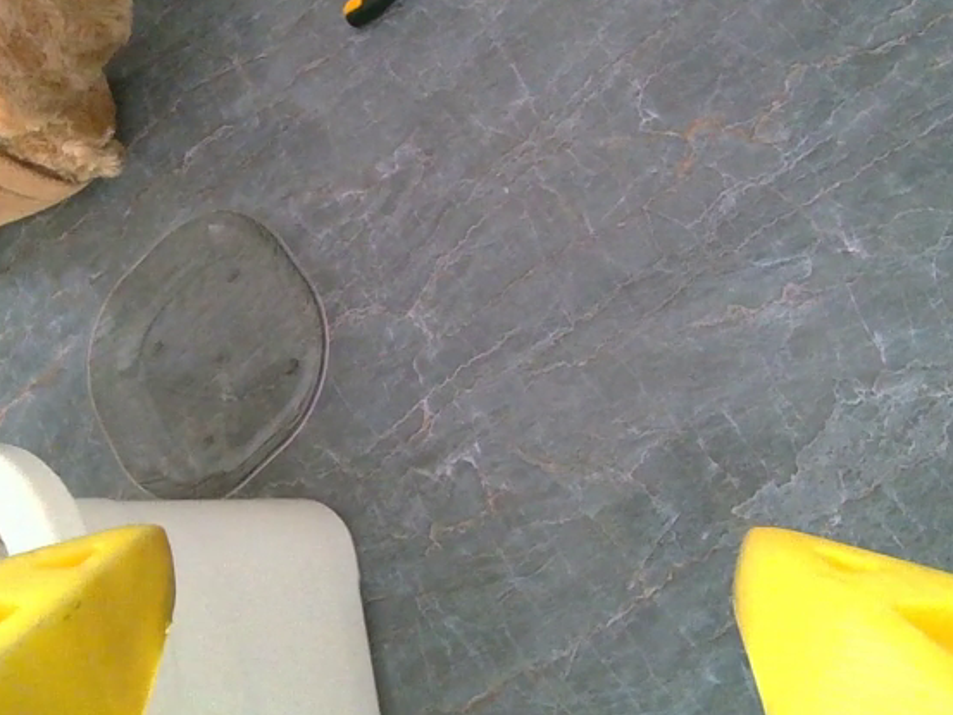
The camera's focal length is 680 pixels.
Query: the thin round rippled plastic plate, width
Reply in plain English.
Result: I'd estimate 5.9 inches.
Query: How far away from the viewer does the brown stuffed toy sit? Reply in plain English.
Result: Roughly 13.4 inches from the viewpoint.
